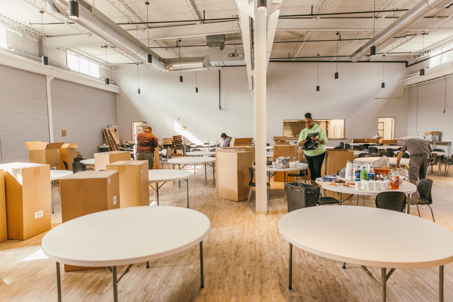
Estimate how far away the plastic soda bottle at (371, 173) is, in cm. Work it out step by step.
Endpoints: (371, 165), (371, 180)
Actual span ≈ 17.3 cm
Apparent span = 180 - 165 = 15 px
Focal length ≈ 250 px
Distance from the camera = focal length · actual span / apparent span = 250 · 17.3 / 15 = 288.3 cm
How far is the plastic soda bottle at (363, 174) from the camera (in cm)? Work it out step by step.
Endpoints: (363, 166), (363, 180)
Actual span ≈ 15.8 cm
Apparent span = 180 - 166 = 14 px
Distance from the camera = focal length · actual span / apparent span = 250 · 15.8 / 14 = 282.1 cm
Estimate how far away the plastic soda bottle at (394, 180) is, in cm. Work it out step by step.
Endpoints: (395, 168), (395, 189)
Actual span ≈ 23.8 cm
Apparent span = 189 - 168 = 21 px
Distance from the camera = focal length · actual span / apparent span = 250 · 23.8 / 21 = 283.3 cm
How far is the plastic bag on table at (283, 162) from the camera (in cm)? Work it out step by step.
Endpoints: (275, 162), (289, 162)
Actual span ≈ 25.2 cm
Apparent span = 289 - 275 = 14 px
Distance from the camera = focal length · actual span / apparent span = 250 · 25.2 / 14 = 450.0 cm
